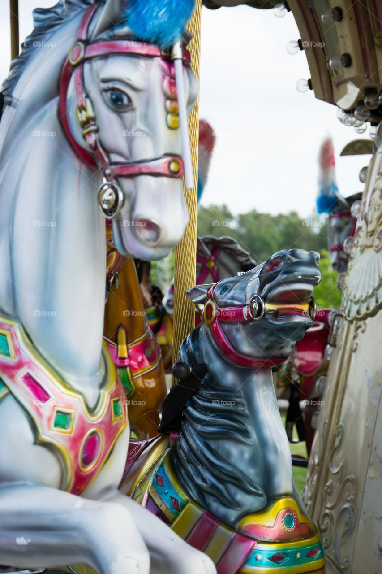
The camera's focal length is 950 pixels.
[request] Which is further off, the brown carousel horse seen at (133, 344) or the red and blue plume seen at (204, 154)? Return JSON.
[reply] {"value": "red and blue plume"}
